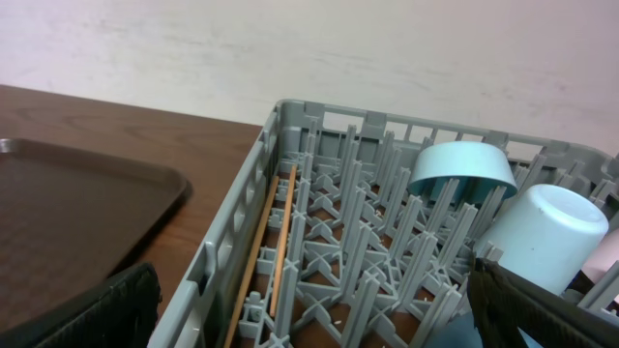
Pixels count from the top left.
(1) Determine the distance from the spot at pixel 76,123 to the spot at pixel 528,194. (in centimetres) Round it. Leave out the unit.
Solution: 65
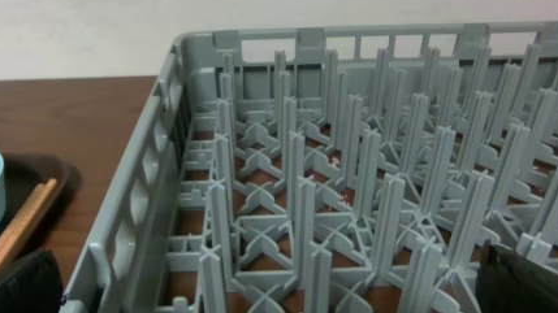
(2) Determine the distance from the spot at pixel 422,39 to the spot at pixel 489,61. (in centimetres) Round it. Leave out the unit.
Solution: 8
